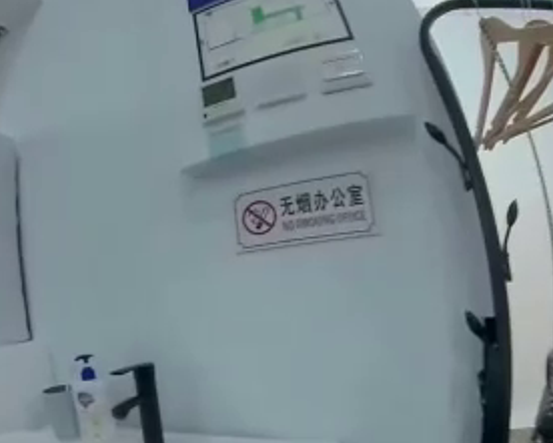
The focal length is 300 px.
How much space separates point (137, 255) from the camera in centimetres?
63.2

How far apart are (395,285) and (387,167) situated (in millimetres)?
201

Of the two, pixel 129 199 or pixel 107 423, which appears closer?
pixel 107 423

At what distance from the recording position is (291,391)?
49.8 centimetres

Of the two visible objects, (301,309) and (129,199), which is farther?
(129,199)

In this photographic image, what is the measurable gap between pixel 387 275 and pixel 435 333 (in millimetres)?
123

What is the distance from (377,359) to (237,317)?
0.265 m

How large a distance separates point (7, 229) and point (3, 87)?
2.201ft

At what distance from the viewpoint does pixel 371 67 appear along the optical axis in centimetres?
55.6

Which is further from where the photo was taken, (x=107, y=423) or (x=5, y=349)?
(x=5, y=349)

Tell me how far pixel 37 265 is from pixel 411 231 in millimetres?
920

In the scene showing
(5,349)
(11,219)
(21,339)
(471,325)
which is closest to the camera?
(471,325)

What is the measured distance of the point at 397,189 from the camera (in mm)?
542

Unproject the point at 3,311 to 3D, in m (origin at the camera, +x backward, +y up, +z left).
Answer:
(-0.598, -0.198, 0.750)

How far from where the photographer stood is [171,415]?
527mm

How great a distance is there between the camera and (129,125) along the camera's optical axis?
0.710 meters

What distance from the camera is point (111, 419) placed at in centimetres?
46.3

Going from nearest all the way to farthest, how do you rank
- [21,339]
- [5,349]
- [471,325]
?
1. [471,325]
2. [5,349]
3. [21,339]

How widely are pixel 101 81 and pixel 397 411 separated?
103.4cm

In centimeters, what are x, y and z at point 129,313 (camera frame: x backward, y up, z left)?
(-60.4, -19.5, 32.8)

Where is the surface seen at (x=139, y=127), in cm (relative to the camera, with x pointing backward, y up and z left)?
(-70.0, 24.1, 31.1)

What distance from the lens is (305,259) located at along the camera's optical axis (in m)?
0.555

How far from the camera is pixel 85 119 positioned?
0.752m
